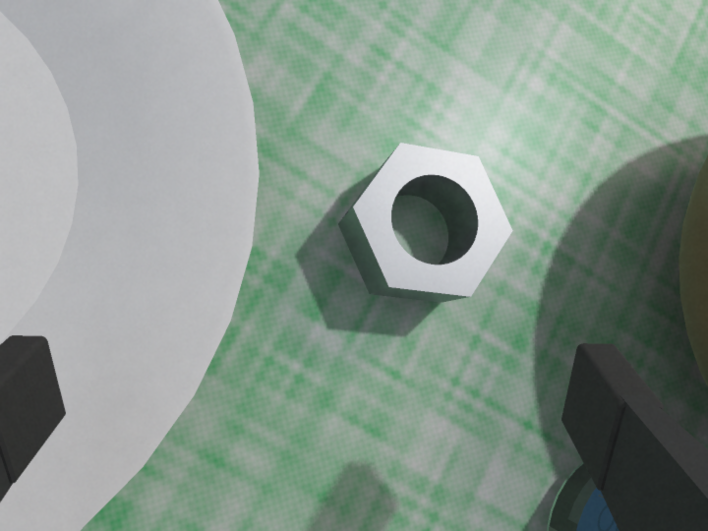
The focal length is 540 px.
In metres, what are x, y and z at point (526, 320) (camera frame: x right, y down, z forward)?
(0.053, 0.017, 0.165)

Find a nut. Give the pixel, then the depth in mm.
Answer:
[459,210], 153 mm

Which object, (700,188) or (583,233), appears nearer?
(700,188)

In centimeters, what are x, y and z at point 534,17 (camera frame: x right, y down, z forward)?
(6.1, -8.4, 18.2)

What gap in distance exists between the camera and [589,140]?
180mm

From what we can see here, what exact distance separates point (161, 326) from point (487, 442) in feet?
0.32

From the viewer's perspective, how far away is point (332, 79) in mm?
163

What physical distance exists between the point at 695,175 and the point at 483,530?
139mm

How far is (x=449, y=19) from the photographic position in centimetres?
17.4

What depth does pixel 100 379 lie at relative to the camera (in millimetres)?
124

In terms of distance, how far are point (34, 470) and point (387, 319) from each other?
9.3 cm

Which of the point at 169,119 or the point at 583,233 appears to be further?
the point at 583,233

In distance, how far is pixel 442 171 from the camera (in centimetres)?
14.4

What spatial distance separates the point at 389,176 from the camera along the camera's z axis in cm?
14.0

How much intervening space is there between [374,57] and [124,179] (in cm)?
8.3

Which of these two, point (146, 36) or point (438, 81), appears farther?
point (438, 81)

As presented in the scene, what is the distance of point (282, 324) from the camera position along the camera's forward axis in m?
0.15

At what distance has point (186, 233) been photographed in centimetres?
13.2
